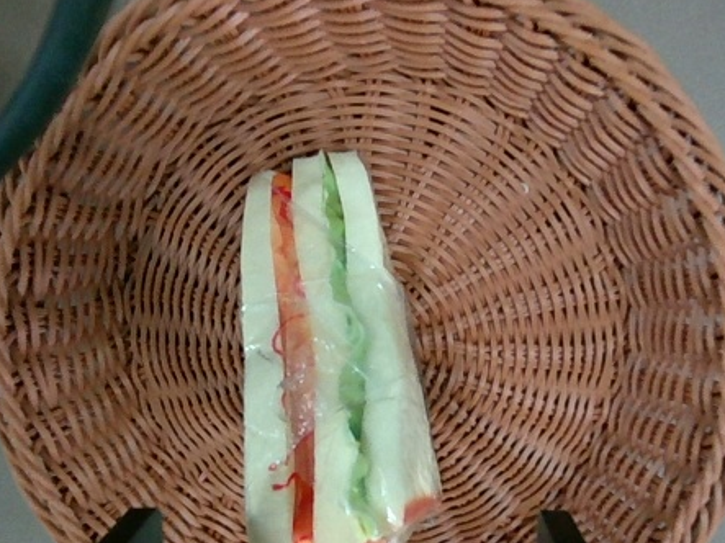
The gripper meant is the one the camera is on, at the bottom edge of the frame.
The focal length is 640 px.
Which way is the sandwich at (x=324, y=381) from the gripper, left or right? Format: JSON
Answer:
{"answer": "left"}
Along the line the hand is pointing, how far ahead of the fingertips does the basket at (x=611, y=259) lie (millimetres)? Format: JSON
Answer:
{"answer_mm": 104}
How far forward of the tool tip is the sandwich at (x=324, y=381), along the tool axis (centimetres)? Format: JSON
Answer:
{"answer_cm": 2.8}
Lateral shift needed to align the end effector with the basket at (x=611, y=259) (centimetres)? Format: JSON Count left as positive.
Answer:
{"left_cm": -9.7}
